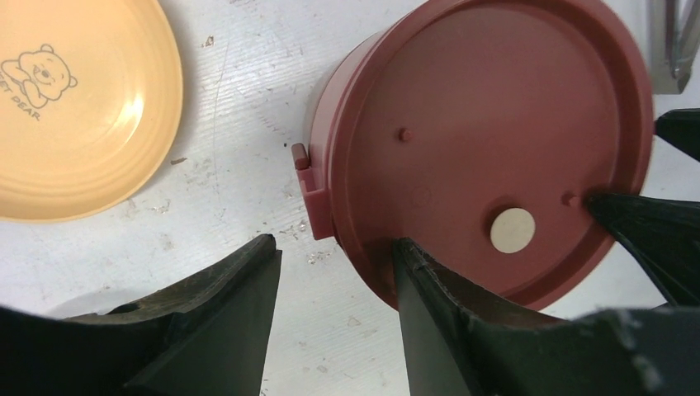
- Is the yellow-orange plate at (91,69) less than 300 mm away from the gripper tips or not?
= yes
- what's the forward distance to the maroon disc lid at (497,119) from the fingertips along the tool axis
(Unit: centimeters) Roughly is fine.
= 4
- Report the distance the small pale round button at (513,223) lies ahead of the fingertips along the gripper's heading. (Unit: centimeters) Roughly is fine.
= 1
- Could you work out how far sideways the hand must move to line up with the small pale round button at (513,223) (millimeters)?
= right by 76
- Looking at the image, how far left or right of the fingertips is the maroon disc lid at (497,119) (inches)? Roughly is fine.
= right by 3
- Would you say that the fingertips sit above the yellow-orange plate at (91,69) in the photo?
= no
